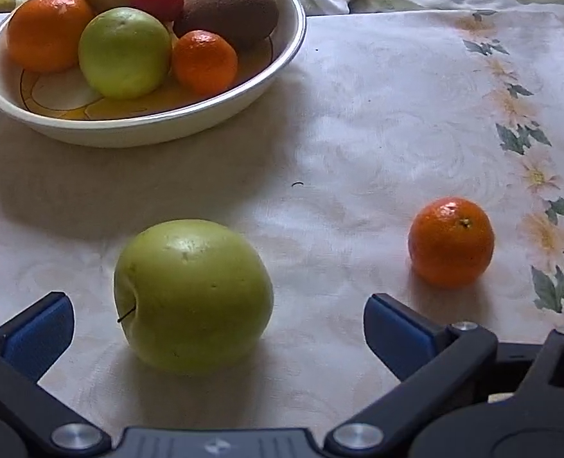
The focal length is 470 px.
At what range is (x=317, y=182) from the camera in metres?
0.229

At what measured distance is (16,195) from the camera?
0.702 ft

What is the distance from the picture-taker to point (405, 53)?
299 mm

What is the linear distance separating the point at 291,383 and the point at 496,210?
13.3 cm

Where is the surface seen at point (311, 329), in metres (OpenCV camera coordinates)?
(0.012, 0.039, 0.185)

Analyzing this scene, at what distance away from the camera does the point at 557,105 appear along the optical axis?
275 mm

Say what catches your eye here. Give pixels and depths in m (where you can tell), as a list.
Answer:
- floral cloth (401, 98): 0.270 m
- small mandarin (450, 242): 0.181 m
- green apple (193, 294): 0.143 m
- cream bowl (54, 111)

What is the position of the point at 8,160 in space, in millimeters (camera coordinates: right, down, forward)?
(-148, -36, 228)

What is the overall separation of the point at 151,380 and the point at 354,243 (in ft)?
0.335

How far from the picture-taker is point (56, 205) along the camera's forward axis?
0.212 meters

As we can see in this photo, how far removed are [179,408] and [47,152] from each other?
15.6 cm

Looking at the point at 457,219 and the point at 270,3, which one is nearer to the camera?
the point at 457,219

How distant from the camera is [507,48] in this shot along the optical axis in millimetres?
316

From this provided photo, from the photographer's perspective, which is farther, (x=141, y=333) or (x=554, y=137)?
(x=554, y=137)

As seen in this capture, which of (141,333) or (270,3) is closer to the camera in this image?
(141,333)

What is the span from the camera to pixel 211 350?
14.7cm

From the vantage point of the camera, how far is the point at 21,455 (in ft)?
0.161

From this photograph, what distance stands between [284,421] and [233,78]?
172 millimetres
